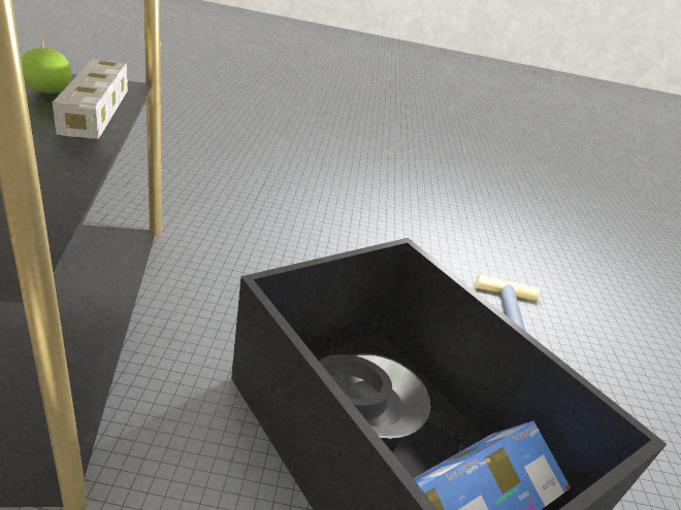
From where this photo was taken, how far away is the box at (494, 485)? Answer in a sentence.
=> The box at (494, 485) is at a depth of 53.2 cm.
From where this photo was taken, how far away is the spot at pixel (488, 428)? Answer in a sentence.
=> The spot at pixel (488, 428) is at a depth of 67.6 cm.
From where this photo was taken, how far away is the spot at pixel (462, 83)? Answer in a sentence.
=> The spot at pixel (462, 83) is at a depth of 229.5 cm.
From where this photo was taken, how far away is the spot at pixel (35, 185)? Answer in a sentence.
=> The spot at pixel (35, 185) is at a depth of 32.1 cm.
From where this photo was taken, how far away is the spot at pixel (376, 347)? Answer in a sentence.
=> The spot at pixel (376, 347) is at a depth of 79.1 cm.
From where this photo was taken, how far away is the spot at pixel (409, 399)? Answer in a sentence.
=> The spot at pixel (409, 399) is at a depth of 70.6 cm.
